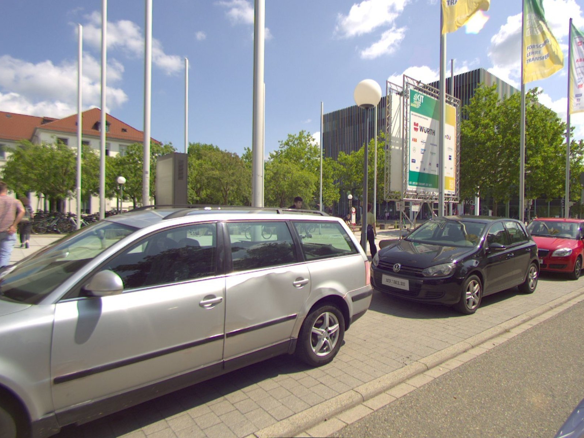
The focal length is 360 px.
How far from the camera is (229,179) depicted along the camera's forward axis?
1066 inches

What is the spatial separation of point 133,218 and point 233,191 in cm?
2444

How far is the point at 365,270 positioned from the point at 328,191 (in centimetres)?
4271

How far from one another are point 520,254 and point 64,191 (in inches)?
953

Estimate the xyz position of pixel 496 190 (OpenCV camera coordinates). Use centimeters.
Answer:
(1607, -213, 2778)

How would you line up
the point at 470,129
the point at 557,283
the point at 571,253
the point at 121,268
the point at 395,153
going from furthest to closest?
the point at 470,129, the point at 395,153, the point at 571,253, the point at 557,283, the point at 121,268

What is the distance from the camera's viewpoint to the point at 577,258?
857cm

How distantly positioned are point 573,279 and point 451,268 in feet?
18.2

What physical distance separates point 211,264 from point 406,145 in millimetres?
8033

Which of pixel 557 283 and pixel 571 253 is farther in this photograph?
pixel 571 253

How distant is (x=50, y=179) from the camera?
67.5ft

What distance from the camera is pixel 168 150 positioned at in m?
24.3

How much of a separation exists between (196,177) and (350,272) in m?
20.5

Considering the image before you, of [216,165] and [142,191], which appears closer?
[142,191]

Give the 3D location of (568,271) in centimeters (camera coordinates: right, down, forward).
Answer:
(680, 123, 864)

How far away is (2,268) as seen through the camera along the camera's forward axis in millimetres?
2926

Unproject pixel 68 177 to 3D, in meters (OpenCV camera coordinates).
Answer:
(-13.22, -2.37, 22.09)

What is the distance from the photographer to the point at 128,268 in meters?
3.82

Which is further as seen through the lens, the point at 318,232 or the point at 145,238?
the point at 318,232

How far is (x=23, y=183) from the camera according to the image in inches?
860

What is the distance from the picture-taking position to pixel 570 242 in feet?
28.9

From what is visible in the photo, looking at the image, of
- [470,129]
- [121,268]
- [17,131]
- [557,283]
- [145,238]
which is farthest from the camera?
[17,131]

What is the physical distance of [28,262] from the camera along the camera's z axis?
3.21 meters
